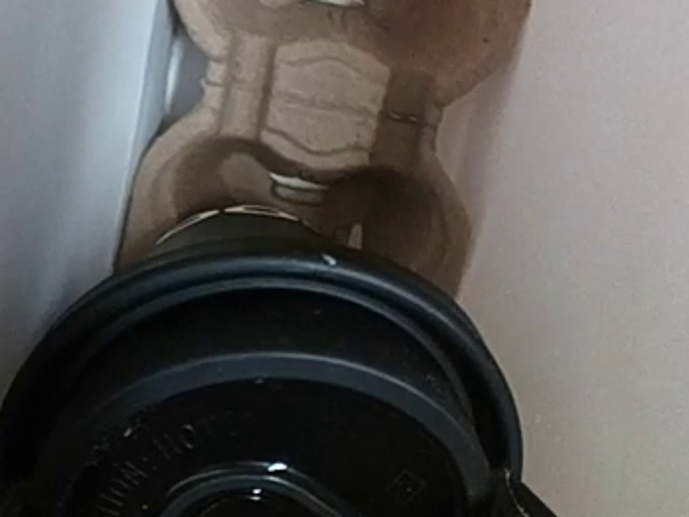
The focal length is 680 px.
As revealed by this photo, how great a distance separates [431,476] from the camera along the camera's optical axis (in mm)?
88

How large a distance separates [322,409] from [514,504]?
3.1 cm

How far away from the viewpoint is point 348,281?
0.302 feet

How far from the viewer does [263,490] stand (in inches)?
3.35

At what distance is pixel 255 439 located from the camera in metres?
0.085

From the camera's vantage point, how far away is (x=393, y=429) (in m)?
0.086

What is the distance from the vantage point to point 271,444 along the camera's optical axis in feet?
0.279

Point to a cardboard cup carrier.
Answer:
[322,62]

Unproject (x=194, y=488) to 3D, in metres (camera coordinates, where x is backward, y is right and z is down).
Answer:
(-0.083, -0.019, 0.030)

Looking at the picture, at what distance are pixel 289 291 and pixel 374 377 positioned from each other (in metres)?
0.017

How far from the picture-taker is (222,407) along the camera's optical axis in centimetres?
8.3

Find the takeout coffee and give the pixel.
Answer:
(267, 464)

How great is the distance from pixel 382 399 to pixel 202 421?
0.023 meters

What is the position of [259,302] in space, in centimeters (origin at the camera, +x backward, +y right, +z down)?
(-8.9, -1.1, 0.6)

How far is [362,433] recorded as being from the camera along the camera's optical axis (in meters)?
0.086
